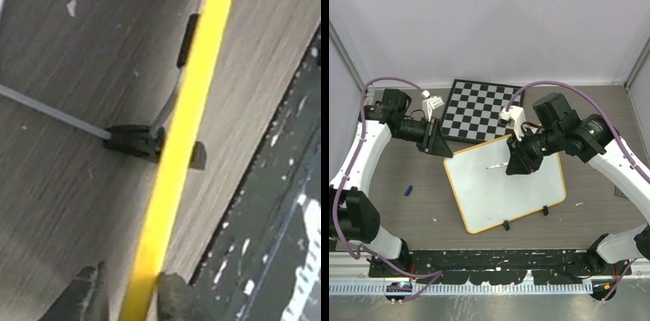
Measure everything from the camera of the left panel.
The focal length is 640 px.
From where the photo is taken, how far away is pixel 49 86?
391 millimetres

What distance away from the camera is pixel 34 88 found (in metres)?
0.385

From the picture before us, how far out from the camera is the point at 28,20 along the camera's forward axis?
1.256 ft

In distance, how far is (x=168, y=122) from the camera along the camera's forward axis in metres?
0.452

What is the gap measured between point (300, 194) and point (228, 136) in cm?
10.2

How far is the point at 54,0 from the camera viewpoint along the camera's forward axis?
395 mm

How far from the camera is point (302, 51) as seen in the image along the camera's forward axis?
1.845 feet

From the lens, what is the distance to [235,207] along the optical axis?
503 mm

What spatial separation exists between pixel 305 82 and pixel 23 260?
1.006 feet

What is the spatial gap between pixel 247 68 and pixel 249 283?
17.0 centimetres

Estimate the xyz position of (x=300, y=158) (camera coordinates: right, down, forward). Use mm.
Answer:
(121, -1, 560)

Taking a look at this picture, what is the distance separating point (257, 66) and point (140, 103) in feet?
0.424

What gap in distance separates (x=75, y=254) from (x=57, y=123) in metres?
0.082

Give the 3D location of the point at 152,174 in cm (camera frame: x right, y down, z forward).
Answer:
(-0.6, 1.0, 44.5)

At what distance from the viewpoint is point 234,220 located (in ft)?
1.645

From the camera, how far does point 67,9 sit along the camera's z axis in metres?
0.401

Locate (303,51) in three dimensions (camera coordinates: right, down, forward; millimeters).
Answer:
(123, -93, 564)
